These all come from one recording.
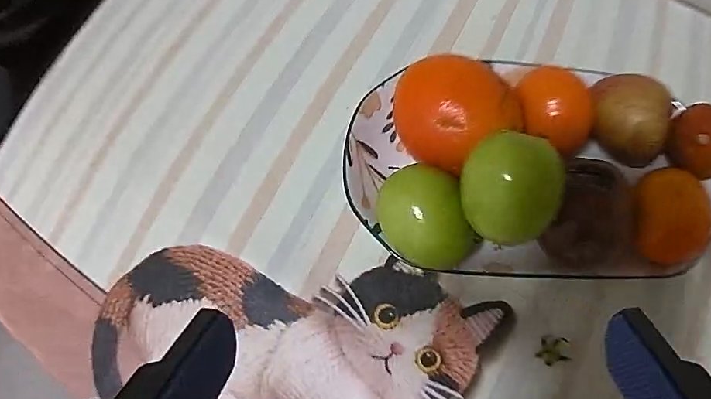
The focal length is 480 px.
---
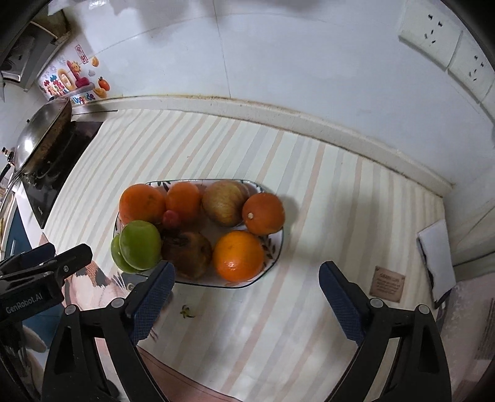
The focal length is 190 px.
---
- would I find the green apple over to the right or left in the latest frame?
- Left
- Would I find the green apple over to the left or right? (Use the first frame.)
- Right
